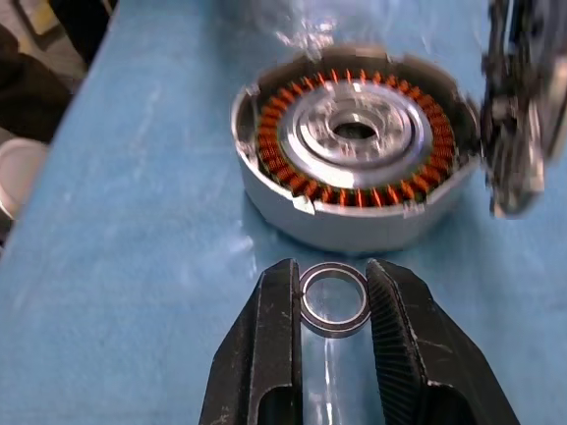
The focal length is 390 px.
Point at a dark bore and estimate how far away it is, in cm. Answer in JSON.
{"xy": [353, 129], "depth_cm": 15.0}
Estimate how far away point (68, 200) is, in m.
0.164
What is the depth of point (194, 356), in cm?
12.7
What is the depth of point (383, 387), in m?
0.080
